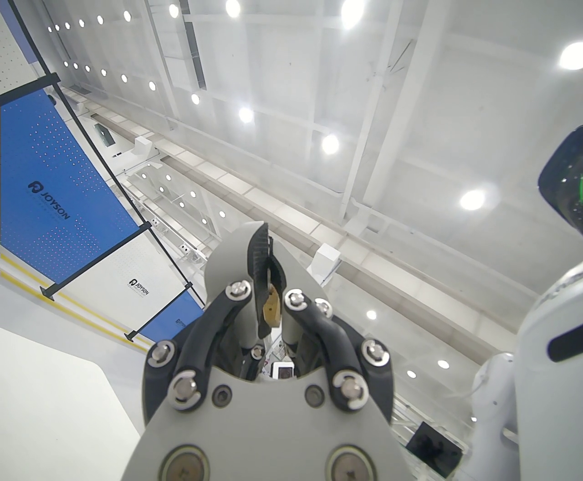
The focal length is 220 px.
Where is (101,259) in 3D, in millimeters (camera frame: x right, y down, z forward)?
(-1811, 174, 2189)

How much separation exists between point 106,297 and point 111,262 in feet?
1.615

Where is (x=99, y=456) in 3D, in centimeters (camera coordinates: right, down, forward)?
(-31.6, 38.4, 34.3)

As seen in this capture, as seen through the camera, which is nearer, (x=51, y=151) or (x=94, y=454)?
(x=94, y=454)

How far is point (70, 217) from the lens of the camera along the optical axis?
70.47 inches

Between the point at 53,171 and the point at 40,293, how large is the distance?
1.087m

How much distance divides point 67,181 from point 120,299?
1.551m

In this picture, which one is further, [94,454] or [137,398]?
[137,398]

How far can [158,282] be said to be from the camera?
295.3 centimetres

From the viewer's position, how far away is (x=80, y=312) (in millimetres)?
2232

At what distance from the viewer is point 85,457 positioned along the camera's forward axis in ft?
1.031

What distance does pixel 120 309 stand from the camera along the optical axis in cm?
269.3

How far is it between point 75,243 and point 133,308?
125.1cm

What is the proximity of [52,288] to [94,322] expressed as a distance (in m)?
0.651

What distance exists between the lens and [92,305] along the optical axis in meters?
2.360

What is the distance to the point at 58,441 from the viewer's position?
294mm

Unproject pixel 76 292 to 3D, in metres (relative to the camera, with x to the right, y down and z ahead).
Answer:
(-2.070, 0.516, 2.152)

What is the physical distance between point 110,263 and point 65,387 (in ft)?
7.603

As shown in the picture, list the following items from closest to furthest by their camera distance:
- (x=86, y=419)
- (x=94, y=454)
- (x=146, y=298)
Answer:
(x=94, y=454)
(x=86, y=419)
(x=146, y=298)

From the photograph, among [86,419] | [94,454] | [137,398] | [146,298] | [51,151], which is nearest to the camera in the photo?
[94,454]

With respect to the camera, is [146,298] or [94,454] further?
[146,298]

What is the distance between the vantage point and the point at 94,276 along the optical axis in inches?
87.19

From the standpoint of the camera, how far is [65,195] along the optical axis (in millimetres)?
1689
